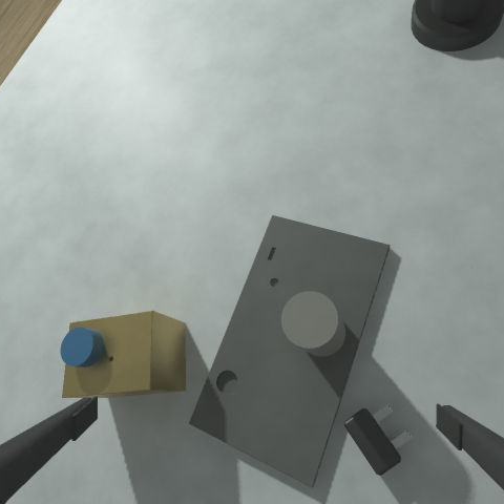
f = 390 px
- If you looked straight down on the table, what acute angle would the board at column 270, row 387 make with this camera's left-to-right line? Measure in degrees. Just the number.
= 67
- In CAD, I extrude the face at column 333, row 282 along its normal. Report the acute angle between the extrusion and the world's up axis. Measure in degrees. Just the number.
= 0
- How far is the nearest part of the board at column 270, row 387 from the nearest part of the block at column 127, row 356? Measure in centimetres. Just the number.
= 1.9
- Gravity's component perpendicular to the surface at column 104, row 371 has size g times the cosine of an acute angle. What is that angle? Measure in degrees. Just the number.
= 0
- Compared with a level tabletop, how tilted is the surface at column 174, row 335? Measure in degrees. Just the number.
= 90
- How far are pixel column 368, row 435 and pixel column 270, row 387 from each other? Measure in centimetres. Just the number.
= 8.7
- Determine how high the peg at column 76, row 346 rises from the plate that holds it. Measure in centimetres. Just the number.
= 1.4
